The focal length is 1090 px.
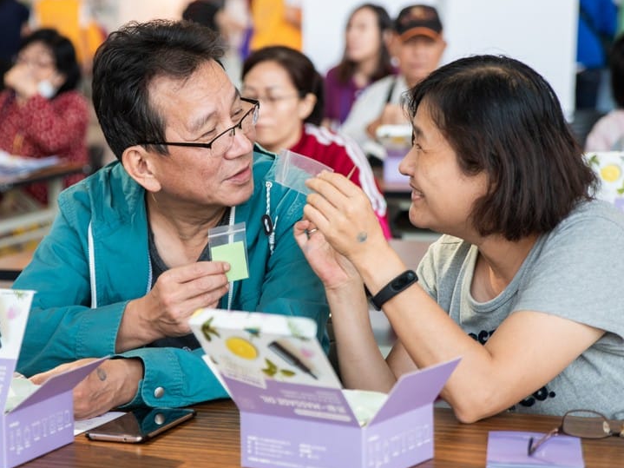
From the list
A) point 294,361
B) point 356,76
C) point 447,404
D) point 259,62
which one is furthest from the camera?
point 356,76

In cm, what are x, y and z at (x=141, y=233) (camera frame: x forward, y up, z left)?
(206, 0, 33)

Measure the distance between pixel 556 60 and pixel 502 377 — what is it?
437 centimetres

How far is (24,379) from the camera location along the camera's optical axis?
66.6 inches

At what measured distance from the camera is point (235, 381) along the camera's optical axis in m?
1.42

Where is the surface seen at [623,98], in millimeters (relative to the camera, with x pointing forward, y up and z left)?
(4815, 592, -1361)

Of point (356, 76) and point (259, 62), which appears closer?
point (259, 62)

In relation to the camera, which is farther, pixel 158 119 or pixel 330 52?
pixel 330 52

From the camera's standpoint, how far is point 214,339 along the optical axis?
1.38 m

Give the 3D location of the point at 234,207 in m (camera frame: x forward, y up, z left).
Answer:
(2.09, 0.05, 0.15)

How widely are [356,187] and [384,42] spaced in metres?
4.22

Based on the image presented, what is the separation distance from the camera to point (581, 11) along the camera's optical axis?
23.6ft

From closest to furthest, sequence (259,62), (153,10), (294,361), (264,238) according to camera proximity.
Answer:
(294,361), (264,238), (259,62), (153,10)

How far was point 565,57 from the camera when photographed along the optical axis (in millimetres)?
5716

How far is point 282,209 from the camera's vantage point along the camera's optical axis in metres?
2.07

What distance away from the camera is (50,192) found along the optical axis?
510 cm

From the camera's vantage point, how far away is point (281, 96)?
4003mm

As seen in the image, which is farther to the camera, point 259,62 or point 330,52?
point 330,52

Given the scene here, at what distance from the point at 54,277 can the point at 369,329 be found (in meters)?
0.63

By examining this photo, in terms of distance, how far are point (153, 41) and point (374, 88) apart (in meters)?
3.83

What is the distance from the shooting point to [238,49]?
8623 millimetres

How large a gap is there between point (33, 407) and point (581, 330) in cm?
82

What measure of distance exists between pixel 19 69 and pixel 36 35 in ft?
0.83
